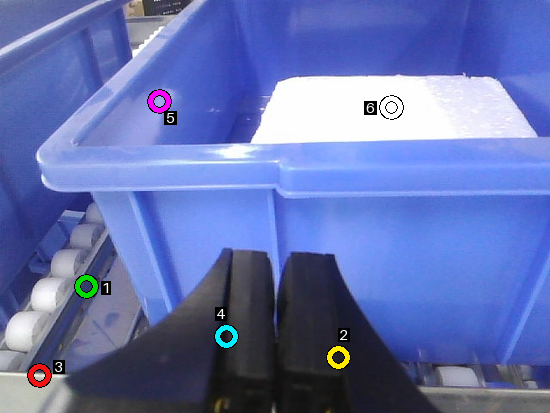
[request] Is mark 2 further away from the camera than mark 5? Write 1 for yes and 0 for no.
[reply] 0
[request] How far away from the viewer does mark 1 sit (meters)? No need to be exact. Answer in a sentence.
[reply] It's 0.35 m away.
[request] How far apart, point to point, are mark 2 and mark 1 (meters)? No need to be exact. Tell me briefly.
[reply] Roughly 0.33 m in a straight line.
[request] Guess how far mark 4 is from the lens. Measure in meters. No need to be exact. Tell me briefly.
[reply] Roughly 0.08 m.
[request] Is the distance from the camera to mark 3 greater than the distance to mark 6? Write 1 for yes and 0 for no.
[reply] 0
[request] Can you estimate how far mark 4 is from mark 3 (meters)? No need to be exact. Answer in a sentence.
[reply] It comes to 0.25 m.
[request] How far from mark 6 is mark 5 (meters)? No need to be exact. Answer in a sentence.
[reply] That's roughly 0.23 m.
